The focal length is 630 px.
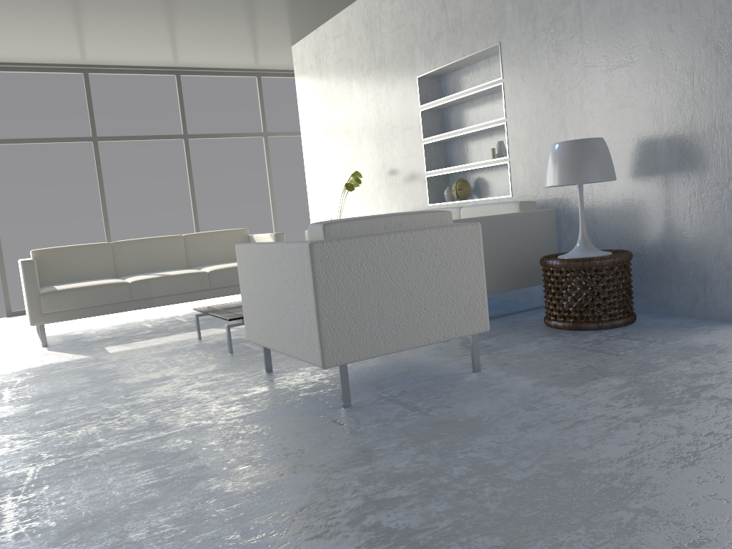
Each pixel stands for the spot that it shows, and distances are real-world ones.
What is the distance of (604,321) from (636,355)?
0.54m

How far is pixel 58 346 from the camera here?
4.23m

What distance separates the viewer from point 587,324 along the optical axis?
307 centimetres

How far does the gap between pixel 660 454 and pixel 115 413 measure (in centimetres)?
192

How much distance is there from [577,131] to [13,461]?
10.3 feet

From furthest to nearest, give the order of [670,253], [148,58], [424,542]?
[148,58] > [670,253] > [424,542]

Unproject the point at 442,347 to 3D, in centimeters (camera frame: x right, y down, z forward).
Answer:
(36, 35, 303)

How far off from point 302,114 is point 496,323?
3996mm

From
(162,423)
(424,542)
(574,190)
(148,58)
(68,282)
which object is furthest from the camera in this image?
(148,58)

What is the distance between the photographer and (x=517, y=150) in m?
4.03

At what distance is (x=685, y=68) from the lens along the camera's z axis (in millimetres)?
3011

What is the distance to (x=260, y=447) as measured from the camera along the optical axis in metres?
1.92

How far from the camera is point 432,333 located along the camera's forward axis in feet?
7.84

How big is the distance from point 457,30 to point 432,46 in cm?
29

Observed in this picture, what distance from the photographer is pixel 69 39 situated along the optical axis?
5730 millimetres

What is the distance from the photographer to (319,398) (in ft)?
7.81

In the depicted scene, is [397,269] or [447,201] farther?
[447,201]

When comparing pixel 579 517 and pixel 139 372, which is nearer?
pixel 579 517

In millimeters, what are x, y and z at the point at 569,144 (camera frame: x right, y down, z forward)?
(992, -633, 3091)

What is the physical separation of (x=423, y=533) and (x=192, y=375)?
190 centimetres

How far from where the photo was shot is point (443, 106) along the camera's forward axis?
15.7 feet

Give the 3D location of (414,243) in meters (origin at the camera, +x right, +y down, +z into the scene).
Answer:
(0.18, -0.11, 2.33)

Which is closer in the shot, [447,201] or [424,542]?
[424,542]
